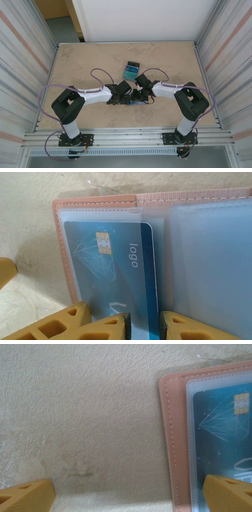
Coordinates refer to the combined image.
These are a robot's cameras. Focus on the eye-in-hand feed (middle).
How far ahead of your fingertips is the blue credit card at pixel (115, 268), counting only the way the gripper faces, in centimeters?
1.1 cm.
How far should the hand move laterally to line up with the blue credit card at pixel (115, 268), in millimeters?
Left 16 mm.
